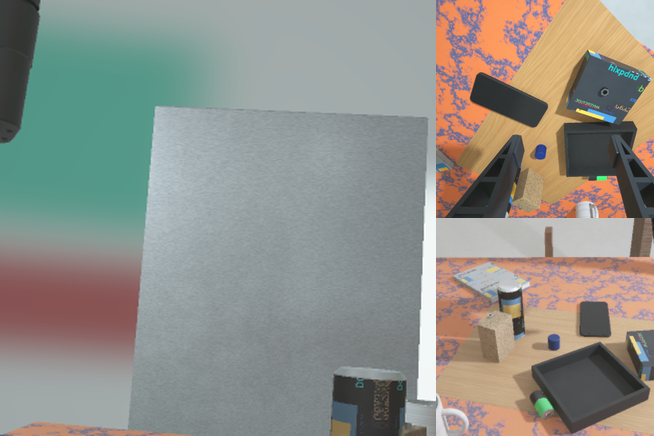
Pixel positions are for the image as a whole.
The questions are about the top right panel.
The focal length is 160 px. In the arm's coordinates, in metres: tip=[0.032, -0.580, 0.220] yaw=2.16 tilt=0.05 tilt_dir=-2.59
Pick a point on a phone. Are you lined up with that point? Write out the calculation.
Phone: at (507, 100)
Where the gripper would land: (566, 60)
Offset right in the picture ≈ -0.120 m
Offset up in the picture ≈ -0.079 m
Picture right, in the arm's axes = (cos(yaw), sin(yaw)) = (cos(2.16), sin(2.16)) = (-0.556, 0.831)
Picture up, in the arm's axes = (-sin(yaw), cos(yaw)) = (-0.831, -0.556)
Move = offset right × picture right + offset up × picture up = -0.120 × (-0.556, 0.831) + (-0.079) × (-0.831, -0.556) = (0.132, -0.056) m
New position = tip + move = (0.032, -0.580) + (0.132, -0.056) = (0.164, -0.636) m
Distance to move = √(0.132² + (-0.056)²) = 0.143 m
Lined up (within 0.02 m)? 0.143 ≥ 0.02, so no
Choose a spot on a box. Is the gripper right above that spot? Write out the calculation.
Box: at (611, 78)
Where the gripper would land: (566, 60)
Offset right in the picture ≈ 0.077 m
Offset up in the picture ≈ -0.019 m
Picture right, in the arm's axes = (cos(yaw), sin(yaw)) = (cos(2.16), sin(2.16)) = (-0.556, 0.831)
Picture up, in the arm's axes = (-sin(yaw), cos(yaw)) = (-0.831, -0.556)
Move = offset right × picture right + offset up × picture up = 0.077 × (-0.556, 0.831) + (-0.019) × (-0.831, -0.556) = (-0.027, 0.075) m
New position = tip + move = (0.032, -0.580) + (-0.027, 0.075) = (0.005, -0.505) m
Distance to move = √((-0.027)² + 0.075²) = 0.080 m
Lined up (within 0.02 m)? 0.080 ≥ 0.02, so no
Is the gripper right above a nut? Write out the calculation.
Nut: at (605, 93)
Where the gripper would land: (566, 60)
Offset right in the picture ≈ 0.070 m
Offset up in the picture ≈ -0.044 m
Picture right, in the arm's axes = (cos(yaw), sin(yaw)) = (cos(2.16), sin(2.16)) = (-0.556, 0.831)
Picture up, in the arm's axes = (-sin(yaw), cos(yaw)) = (-0.831, -0.556)
Move = offset right × picture right + offset up × picture up = 0.070 × (-0.556, 0.831) + (-0.044) × (-0.831, -0.556) = (-0.002, 0.083) m
New position = tip + move = (0.032, -0.580) + (-0.002, 0.083) = (0.030, -0.497) m
Distance to move = √((-0.002)² + 0.083²) = 0.083 m
Lined up (within 0.02 m)? 0.083 ≥ 0.02, so no
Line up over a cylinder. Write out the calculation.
Cylinder: at (540, 151)
Where the gripper would land: (566, 60)
Offset right in the picture ≈ -0.060 m
Offset up in the picture ≈ -0.212 m
Picture right, in the arm's axes = (cos(yaw), sin(yaw)) = (cos(2.16), sin(2.16)) = (-0.556, 0.831)
Picture up, in the arm's axes = (-sin(yaw), cos(yaw)) = (-0.831, -0.556)
Move = offset right × picture right + offset up × picture up = -0.060 × (-0.556, 0.831) + (-0.212) × (-0.831, -0.556) = (0.210, 0.068) m
New position = tip + move = (0.032, -0.580) + (0.210, 0.068) = (0.242, -0.512) m
Distance to move = √(0.210² + 0.068²) = 0.221 m
Lined up to begin with (within 0.02 m)? 0.221 ≥ 0.02, so no
